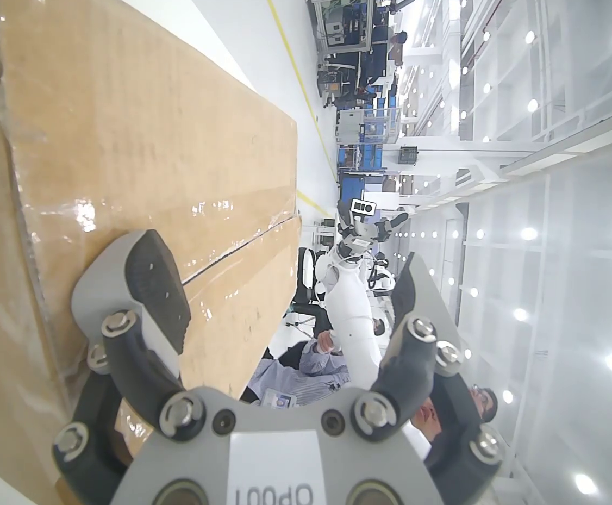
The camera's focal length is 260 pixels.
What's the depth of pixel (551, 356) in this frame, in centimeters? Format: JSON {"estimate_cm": 391.9}
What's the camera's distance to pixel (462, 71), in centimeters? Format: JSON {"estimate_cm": 557.2}
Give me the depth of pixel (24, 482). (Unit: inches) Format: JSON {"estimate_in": 2.8}
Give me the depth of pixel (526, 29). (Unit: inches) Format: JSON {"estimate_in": 156.2}
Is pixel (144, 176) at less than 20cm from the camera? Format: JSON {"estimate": true}
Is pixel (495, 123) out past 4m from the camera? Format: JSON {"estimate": true}
